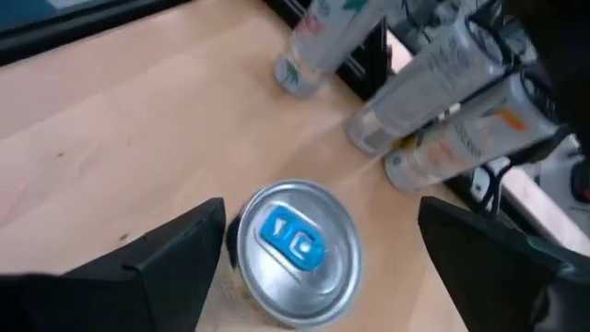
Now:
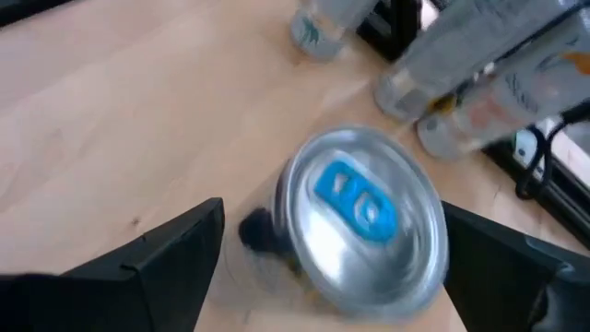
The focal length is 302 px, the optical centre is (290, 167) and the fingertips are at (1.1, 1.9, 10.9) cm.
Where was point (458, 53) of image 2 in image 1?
[416, 102]
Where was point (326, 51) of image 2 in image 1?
[305, 90]
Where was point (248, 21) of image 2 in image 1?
[237, 60]
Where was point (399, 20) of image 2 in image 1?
[372, 66]
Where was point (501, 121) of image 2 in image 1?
[451, 162]
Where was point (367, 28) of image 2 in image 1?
[345, 68]
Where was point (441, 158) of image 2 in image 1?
[403, 189]
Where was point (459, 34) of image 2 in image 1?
[416, 87]
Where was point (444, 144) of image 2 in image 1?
[407, 177]
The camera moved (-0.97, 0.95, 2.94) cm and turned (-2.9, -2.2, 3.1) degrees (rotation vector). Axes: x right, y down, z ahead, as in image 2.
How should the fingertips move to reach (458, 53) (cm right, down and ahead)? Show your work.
Match in image 1: (416, 102)
Lens distortion: small
Corrected for the turn = (416, 102) rotated by (2.9, 2.2, -3.1) degrees = (427, 77)
Parallax in x = 427 - 458 = -31 px
Pixels from centre = 427 - 290 = 137 px
Depth = (focal length * move right - pixels from centre * move ahead) / parallax = (302 * (-0.97) - 137 * 2.94) / (-31) = (-292.94 - 402.78) / (-31) = -695.72 / (-31) = 22.4 cm
Right of the camera: about 12.6 cm
Down from the camera: about -8.6 cm
Offset = (right, down, depth) - fingertips = (12.6, -8.6, 22.4) - (1.1, 1.9, 10.9) = (11.5, -10.5, 11.5) cm
Is that point where the fingertips would close? no
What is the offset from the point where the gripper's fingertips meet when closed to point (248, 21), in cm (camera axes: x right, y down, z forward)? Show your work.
Match in image 1: (237, 60)
Lens distortion: small
Corrected for the turn = (237, 60) rotated by (2.9, 2.2, -3.1) degrees = (242, 46)
Parallax in y = 46 - 21 = 25 px
Pixels from centre = 46 - 167 = -121 px
Depth = (focal length * move down - pixels from centre * move ahead) / parallax = (302 * 0.95 - (-121) * 2.94) / 25 = (286.9 - (-355.74)) / 25 = 642.64 / 25 = 25.7 cm
Right of the camera = (x - centre x) * depth / focal length = (248 - 290) * 25.7 / 302 = -3.6 cm
Down from the camera = (y - centre y) * depth / focal length = (21 - 167) * 25.7 / 302 = -12.4 cm
Offset = (right, down, depth) - fingertips = (-3.6, -12.4, 25.7) - (1.1, 1.9, 10.9) = (-4.7, -14.3, 14.8) cm
Is that point where the fingertips would close? no
